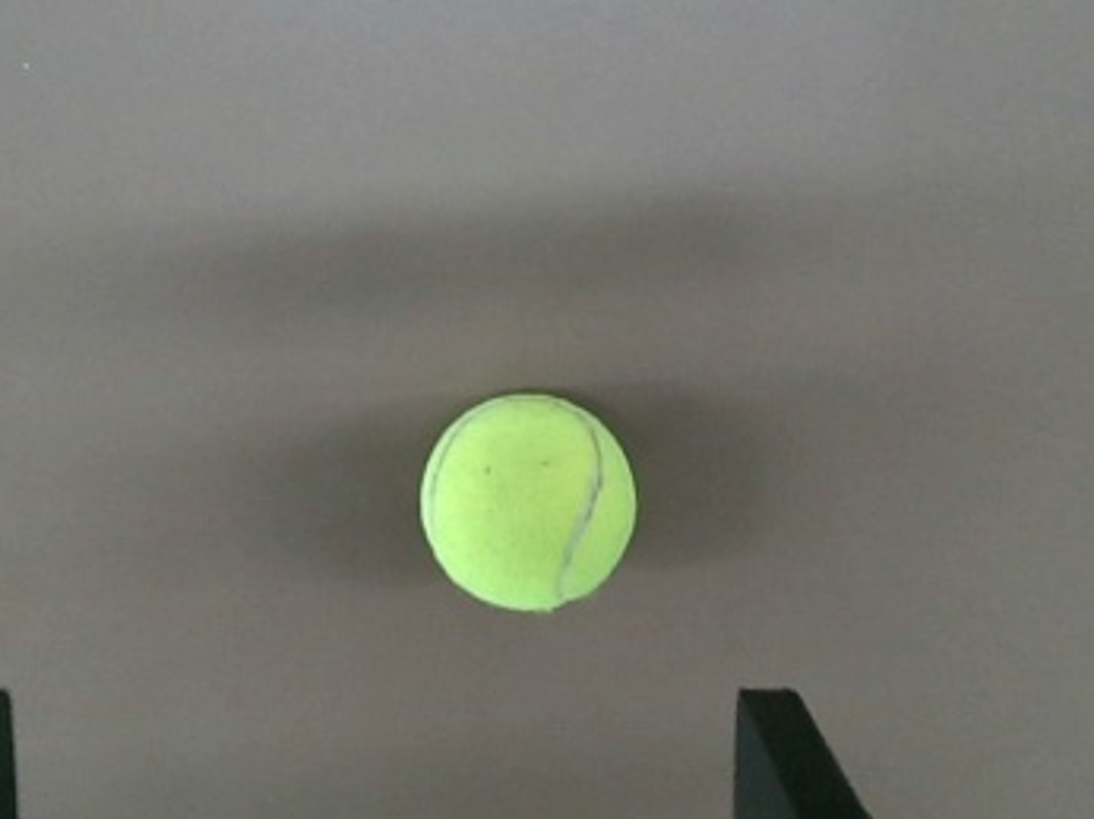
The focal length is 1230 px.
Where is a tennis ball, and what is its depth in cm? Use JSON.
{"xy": [526, 504], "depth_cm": 35.6}
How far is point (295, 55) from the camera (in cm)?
38.8
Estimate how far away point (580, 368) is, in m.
0.403
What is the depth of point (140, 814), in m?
0.441
